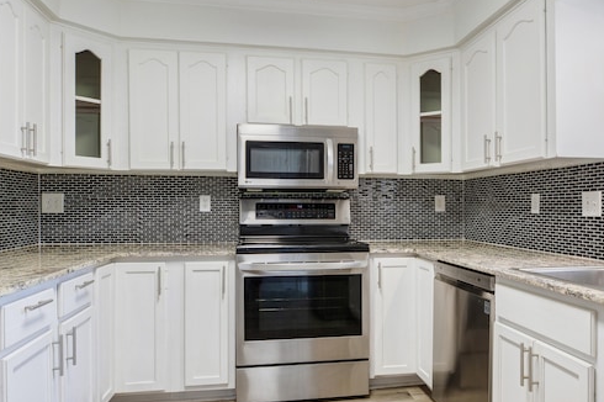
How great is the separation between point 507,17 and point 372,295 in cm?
175

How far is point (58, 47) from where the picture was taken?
8.51 ft

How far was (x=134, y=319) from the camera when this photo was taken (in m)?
2.57

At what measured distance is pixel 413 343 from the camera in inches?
106

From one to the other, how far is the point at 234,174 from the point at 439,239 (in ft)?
5.25

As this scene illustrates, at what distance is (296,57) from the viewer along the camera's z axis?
2902 millimetres

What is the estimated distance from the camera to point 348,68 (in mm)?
2937

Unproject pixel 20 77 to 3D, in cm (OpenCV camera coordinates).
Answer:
(-138, -61, 224)

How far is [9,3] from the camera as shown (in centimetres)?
211

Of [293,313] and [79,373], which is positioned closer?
[79,373]

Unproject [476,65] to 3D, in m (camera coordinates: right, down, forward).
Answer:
(1.06, -0.82, 2.54)

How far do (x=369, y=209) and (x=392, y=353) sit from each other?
1.03 metres

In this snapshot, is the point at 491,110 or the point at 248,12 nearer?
the point at 491,110

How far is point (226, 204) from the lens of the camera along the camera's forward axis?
122 inches

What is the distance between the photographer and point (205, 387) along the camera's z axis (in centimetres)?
262

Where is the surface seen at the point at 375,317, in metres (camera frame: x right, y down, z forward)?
(0.46, 0.73, 2.70)

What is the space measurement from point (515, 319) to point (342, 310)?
3.73 ft

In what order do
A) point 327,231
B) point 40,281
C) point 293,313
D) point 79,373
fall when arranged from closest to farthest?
point 40,281 → point 79,373 → point 293,313 → point 327,231

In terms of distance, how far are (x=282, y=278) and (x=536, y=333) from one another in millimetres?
1409

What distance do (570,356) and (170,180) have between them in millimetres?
2568

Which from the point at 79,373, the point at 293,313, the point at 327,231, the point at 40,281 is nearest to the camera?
the point at 40,281

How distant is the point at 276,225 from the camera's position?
3.04m

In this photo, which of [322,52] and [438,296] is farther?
[322,52]
